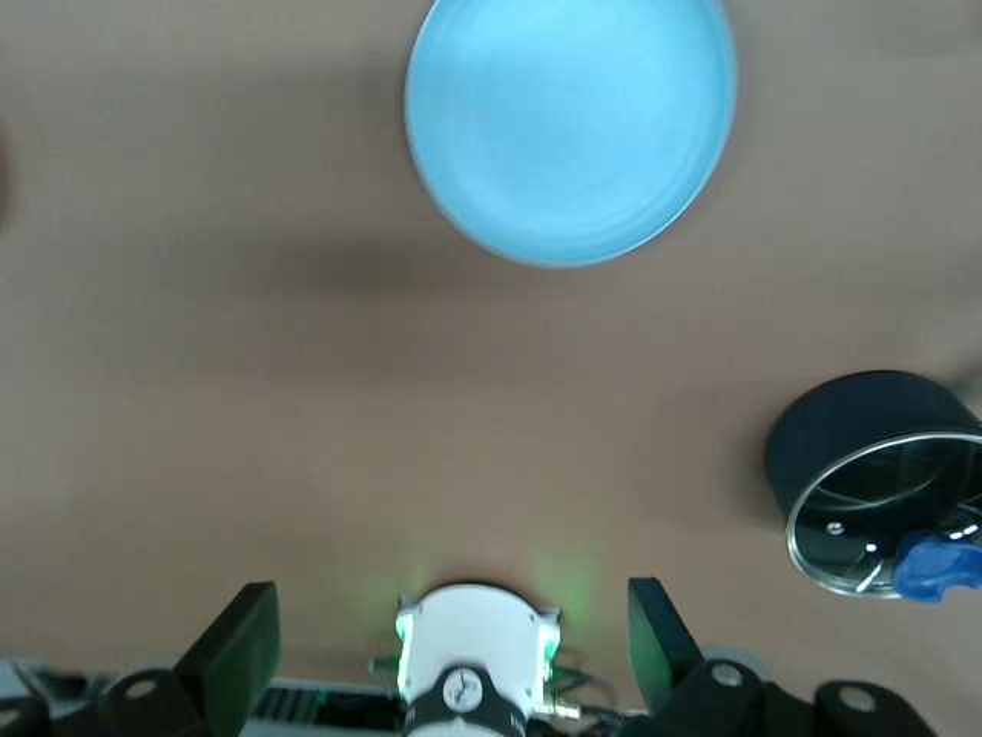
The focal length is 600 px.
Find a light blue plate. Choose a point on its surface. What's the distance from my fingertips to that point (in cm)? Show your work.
Where the fingertips would meet: at (455, 587), depth ≈ 16.4 cm
Light blue plate: at (568, 122), depth ≈ 38.9 cm
Forward = object depth − fingertip depth = 38.9 − 16.4 = 22.5 cm
Right of the fingertips ≈ 5.9 cm
Down from the fingertips ≈ -22.3 cm
Straight-line distance = √(forward² + right² + down²) = √(22.5² + 5.9² + (-22.3)²) = 32.2 cm
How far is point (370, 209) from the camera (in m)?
0.44
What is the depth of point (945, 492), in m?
0.45
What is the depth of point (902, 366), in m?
0.47
